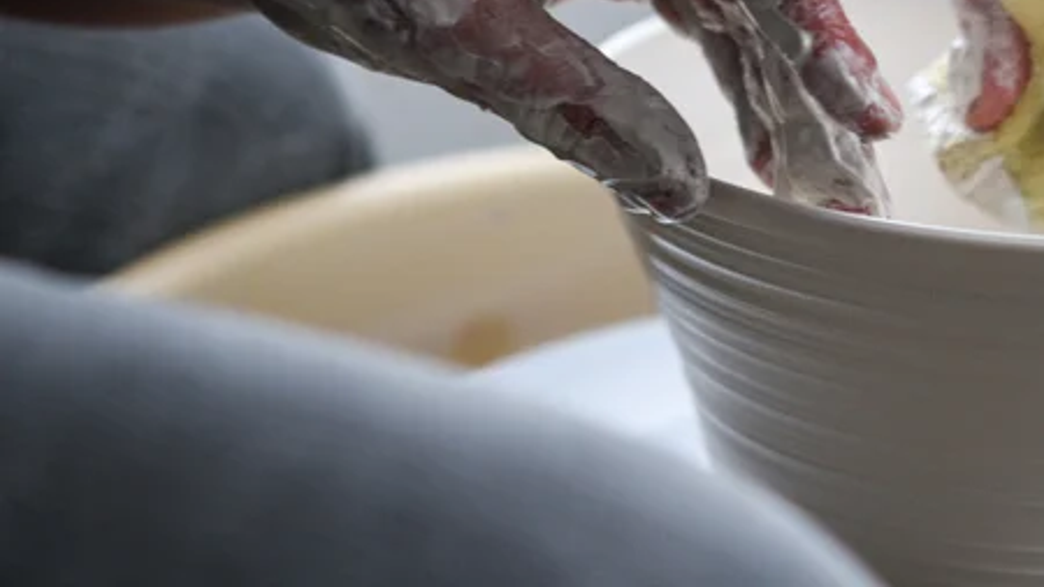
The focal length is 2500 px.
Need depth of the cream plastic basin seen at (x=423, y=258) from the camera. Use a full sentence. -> The camera is 33.1 inches from the cream plastic basin seen at (x=423, y=258).
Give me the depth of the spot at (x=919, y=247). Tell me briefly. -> It's roughly 20.6 inches from the lens.
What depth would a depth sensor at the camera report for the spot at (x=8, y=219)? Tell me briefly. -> I'd say 31.3 inches.
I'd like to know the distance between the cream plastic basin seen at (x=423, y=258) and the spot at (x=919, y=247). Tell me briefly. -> 13.7 inches or so.
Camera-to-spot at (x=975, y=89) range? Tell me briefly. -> Somewhere near 24.3 inches.
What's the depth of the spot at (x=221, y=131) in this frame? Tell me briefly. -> About 32.3 inches from the camera.
